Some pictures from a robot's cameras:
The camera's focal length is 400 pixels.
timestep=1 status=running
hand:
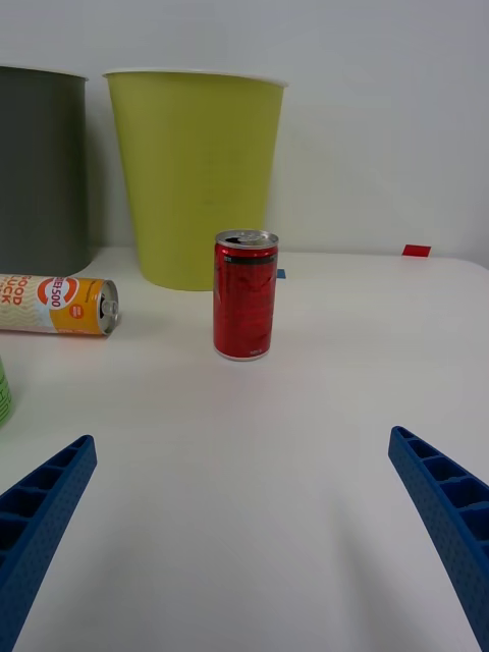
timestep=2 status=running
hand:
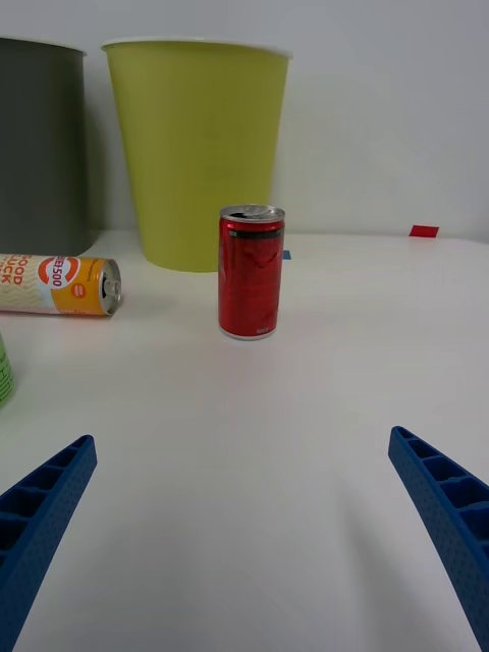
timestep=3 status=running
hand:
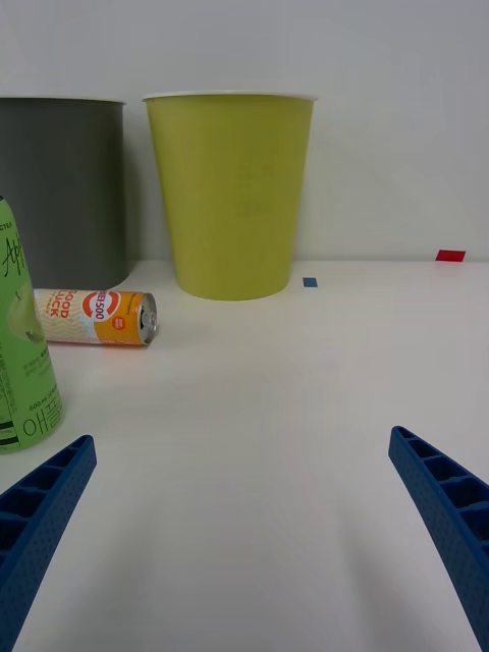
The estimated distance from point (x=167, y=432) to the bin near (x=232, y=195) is 10.8 inches.
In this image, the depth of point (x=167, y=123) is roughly 16.5 inches.
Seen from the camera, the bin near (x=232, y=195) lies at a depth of 17.5 inches.
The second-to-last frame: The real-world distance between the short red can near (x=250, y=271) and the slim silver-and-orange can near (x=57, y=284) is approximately 6.7 inches.
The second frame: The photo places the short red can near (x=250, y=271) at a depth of 12.3 inches.
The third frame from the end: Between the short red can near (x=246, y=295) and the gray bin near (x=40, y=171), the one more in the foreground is the short red can.
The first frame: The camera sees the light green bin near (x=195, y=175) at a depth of 16.7 inches.
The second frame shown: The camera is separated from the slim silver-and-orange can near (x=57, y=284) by 13.6 inches.
